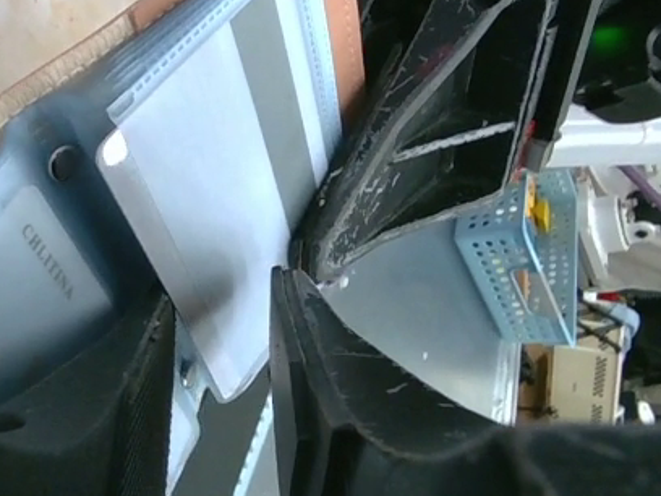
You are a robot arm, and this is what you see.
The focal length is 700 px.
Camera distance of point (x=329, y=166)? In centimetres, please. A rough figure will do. around 17 centimetres
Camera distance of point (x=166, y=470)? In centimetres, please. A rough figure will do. around 13 centimetres
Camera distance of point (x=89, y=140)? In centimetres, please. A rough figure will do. around 10 centimetres
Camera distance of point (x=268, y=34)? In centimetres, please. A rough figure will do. around 13 centimetres
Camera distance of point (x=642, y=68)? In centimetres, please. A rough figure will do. around 29 centimetres
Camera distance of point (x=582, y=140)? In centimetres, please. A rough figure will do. around 46 centimetres
